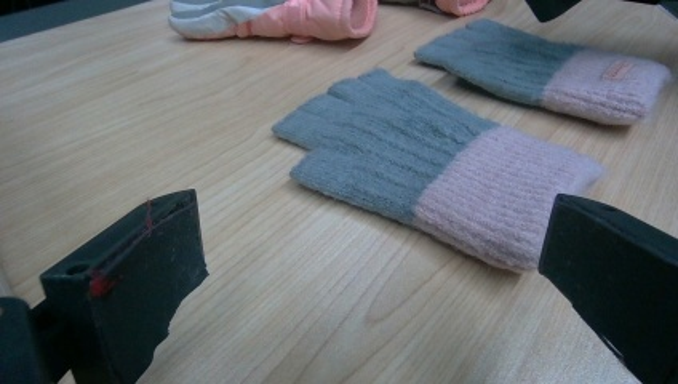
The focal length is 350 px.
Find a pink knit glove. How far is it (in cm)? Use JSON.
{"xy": [303, 20], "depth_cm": 28.9}
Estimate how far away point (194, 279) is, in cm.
8.9
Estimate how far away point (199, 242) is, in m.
0.091
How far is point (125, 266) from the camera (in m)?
0.064
